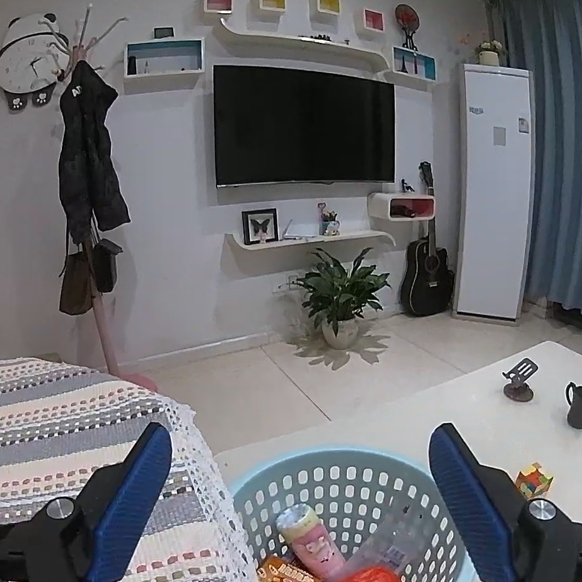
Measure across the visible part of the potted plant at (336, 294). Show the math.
True size ≈ 40.9 cm
Endpoints: (309, 313), (374, 271)
Apparent size = √((374 − 309)² + (313 − 271)²) = 77 px
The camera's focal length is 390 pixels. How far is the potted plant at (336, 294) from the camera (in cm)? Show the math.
Depth = focal length × true size / apparent size = 390 × 40.9 / 77 = 207.2 cm
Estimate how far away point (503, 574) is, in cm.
6.0
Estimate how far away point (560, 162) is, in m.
2.038
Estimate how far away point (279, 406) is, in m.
1.671
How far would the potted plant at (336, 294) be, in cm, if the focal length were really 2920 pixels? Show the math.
Depth = focal length × true size / apparent size = 2920 × 40.9 / 77 = 1551.0 cm
